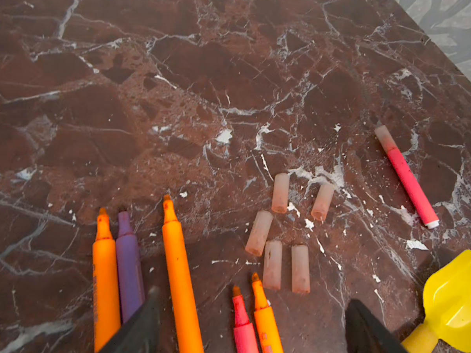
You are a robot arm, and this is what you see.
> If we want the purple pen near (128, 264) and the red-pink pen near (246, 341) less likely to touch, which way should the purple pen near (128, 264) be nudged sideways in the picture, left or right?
left
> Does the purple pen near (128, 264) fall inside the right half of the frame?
no
